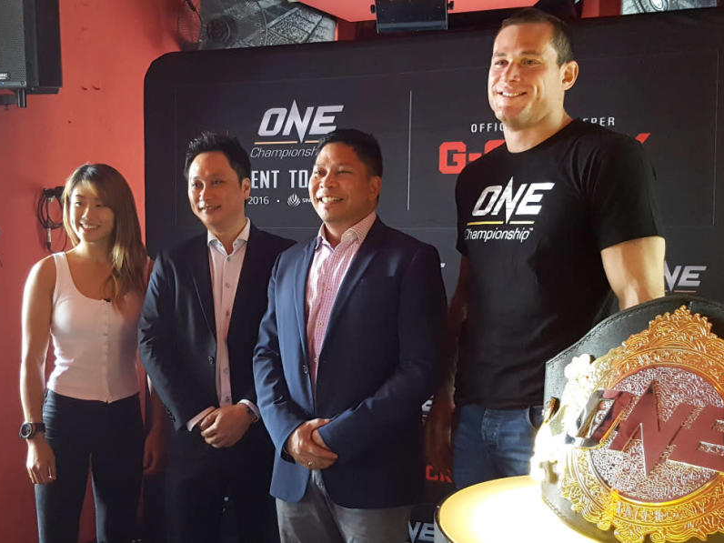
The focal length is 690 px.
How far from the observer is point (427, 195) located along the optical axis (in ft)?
9.33

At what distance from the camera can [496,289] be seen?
5.36 feet

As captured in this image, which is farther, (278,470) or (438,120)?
(438,120)

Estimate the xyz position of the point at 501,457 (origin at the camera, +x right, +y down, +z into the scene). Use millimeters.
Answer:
(320, 425, 1586)

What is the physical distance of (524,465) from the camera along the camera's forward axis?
153 centimetres

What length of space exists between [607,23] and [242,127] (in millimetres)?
1563

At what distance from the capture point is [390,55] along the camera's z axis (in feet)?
9.38

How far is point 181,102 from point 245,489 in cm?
184

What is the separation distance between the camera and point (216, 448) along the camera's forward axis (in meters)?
2.02

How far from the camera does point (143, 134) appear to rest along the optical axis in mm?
3553

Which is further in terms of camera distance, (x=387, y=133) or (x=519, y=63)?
(x=387, y=133)

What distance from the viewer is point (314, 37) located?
156 inches

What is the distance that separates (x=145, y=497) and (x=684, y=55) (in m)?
2.85

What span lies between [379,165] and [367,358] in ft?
1.74

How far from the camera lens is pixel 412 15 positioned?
2.79m

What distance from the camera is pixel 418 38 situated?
2.83 meters

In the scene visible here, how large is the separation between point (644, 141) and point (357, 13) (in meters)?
2.12

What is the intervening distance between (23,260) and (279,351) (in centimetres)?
167

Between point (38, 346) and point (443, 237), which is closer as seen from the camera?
point (38, 346)

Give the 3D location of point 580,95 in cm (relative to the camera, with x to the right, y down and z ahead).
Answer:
(84, -67, 264)

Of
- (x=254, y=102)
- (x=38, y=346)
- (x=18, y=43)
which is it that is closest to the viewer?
(x=38, y=346)

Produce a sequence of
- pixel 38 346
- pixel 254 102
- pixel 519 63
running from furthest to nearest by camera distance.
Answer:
pixel 254 102 → pixel 38 346 → pixel 519 63

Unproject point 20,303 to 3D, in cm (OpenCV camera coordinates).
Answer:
(-145, 14, 296)
